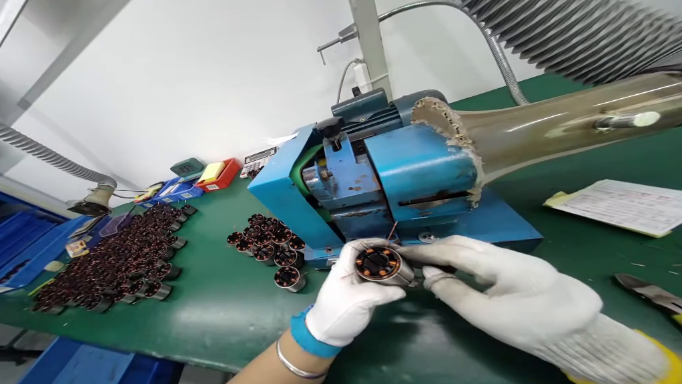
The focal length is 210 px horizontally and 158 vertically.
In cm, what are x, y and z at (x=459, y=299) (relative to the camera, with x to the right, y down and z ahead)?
(8.6, 11.0, 18.2)

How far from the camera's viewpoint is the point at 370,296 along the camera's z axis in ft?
0.587

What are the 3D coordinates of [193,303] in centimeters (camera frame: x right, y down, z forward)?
(-30.0, 30.4, 34.6)

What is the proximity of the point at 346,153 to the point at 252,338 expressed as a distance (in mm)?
390

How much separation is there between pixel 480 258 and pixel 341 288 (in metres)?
0.112

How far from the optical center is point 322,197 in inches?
9.37

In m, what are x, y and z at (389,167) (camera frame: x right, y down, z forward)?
(0.043, -0.031, 0.234)

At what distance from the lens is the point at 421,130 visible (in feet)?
0.964

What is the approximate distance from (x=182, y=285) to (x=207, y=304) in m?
0.118

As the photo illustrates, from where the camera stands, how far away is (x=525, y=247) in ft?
0.957

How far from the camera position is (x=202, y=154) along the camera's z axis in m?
0.836

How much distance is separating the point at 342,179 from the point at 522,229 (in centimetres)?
21.1

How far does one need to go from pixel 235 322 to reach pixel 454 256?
359mm

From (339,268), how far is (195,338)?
13.44 inches

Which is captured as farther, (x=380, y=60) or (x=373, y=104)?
(x=380, y=60)

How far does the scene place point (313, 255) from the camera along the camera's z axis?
1.043 feet

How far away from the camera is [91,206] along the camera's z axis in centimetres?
68.7

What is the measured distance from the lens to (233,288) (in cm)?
36.2

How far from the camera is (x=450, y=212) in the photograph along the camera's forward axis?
26.5 cm
